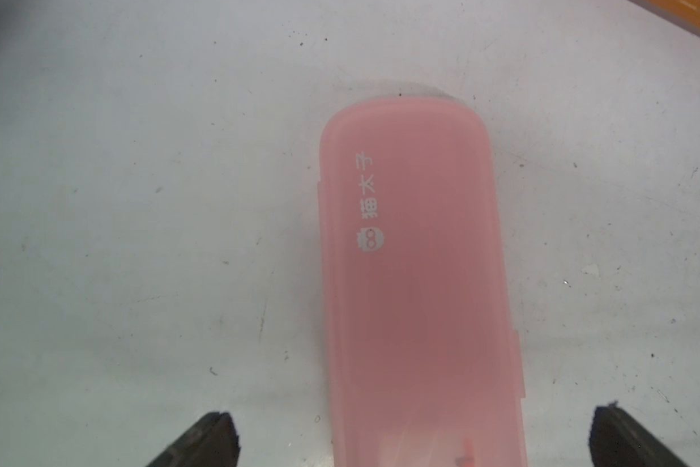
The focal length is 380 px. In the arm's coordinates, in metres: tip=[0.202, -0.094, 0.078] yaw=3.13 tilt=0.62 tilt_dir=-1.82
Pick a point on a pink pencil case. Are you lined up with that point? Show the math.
Pink pencil case: at (416, 309)
Where the gripper would land, going straight down: (375, 362)
Gap right in the image: about 0.017 m
Gap up in the image: about 0.019 m
Image right, in the arm's axes = (cos(yaw), sin(yaw)) = (cos(3.13), sin(3.13)) = (-1.000, 0.012)
Image up, in the arm's axes = (-sin(yaw), cos(yaw)) = (-0.012, -1.000)
Move = gap right * image right + gap up * image up = 0.017 * (-1.000, 0.012) + 0.019 * (-0.012, -1.000) = (-0.017, -0.019) m
Goal = tip + move = (0.202, -0.094) + (-0.017, -0.019) = (0.185, -0.113) m
Length of the move = sqrt((-0.017)^2 + (-0.019)^2) = 0.025 m
Lined up (within 0.02 m)? 0.025 >= 0.02, so no
